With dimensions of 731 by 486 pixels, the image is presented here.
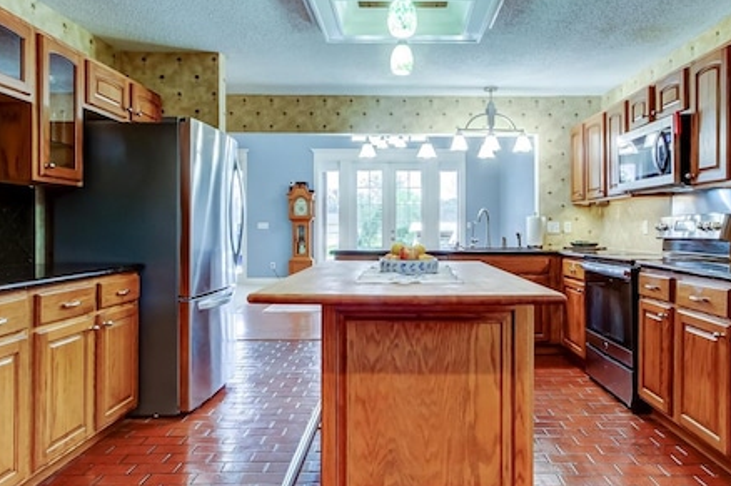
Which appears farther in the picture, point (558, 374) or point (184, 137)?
point (558, 374)

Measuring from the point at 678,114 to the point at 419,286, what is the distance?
2255 mm

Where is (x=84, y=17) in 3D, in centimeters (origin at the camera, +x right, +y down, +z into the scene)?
(-174, -140, 326)

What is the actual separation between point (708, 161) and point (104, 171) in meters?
3.43

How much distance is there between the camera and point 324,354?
177cm

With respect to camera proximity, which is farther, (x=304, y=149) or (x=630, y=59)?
(x=304, y=149)

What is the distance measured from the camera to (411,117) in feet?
16.6

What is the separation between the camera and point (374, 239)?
28.3 feet

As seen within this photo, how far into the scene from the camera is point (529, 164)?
7238mm

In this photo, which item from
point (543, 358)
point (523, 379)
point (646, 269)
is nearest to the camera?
point (523, 379)

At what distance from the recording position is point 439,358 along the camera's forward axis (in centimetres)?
175

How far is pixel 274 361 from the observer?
14.1 feet

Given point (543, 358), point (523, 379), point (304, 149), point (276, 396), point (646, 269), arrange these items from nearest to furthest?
point (523, 379) < point (646, 269) < point (276, 396) < point (543, 358) < point (304, 149)

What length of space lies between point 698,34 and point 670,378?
2.33 m

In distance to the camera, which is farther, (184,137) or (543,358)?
(543,358)

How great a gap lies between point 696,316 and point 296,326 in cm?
399

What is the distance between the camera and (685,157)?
2973 millimetres

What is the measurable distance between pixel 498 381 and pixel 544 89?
3.78 metres

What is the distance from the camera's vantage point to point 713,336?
228 cm

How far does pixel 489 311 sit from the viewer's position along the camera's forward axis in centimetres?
172

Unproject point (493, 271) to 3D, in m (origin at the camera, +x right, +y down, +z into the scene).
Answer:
(0.57, 0.12, 2.30)

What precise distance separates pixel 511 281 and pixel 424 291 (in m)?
0.49

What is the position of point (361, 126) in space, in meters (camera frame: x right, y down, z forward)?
(-0.03, -1.15, 5.05)
